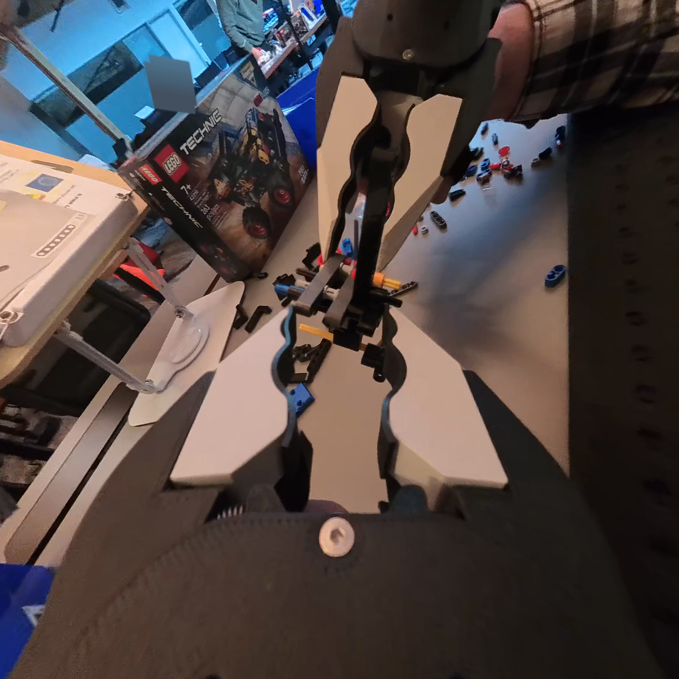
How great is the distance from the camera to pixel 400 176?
16.0 cm

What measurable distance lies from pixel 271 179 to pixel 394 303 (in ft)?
1.357

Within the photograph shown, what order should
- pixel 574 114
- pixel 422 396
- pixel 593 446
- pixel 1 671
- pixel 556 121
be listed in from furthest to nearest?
pixel 556 121
pixel 574 114
pixel 1 671
pixel 593 446
pixel 422 396

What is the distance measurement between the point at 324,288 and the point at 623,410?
15.5 centimetres

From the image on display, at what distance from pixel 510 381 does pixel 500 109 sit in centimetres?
19.9

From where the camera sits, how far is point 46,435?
7.556ft

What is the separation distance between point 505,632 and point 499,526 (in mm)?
17

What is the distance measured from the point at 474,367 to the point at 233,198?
0.382 metres

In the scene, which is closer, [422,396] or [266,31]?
[422,396]

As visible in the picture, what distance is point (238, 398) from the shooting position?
8.2cm

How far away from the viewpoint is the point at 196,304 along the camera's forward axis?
50.1 cm

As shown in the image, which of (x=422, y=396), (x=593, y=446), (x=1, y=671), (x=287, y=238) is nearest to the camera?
(x=422, y=396)

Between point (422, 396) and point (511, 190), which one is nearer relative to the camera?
point (422, 396)

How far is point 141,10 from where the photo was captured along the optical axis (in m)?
4.819

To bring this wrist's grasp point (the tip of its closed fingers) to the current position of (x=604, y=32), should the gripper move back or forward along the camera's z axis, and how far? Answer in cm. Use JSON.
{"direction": "forward", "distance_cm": 2.6}

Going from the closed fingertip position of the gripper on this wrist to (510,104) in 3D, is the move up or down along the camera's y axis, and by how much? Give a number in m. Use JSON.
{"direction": "up", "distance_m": 0.157}

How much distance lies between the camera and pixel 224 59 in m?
3.588

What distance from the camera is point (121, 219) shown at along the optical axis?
0.339 meters

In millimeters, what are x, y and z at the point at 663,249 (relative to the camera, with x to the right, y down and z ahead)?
(186, -52, 163)

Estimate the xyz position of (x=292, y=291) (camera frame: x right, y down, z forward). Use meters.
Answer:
(-0.024, -0.025, 0.148)

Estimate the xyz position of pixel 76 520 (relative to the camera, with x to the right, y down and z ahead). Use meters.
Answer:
(-0.318, 0.218, 0.345)

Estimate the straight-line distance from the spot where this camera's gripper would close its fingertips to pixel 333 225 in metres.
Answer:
0.050

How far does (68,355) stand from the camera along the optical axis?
1.122 meters

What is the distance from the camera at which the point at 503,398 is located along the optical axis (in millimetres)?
182

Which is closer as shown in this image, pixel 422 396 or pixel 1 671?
pixel 422 396

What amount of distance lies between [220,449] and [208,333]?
38.3 cm

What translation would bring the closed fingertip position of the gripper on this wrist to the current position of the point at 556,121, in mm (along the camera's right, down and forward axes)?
(221, -206, 139)
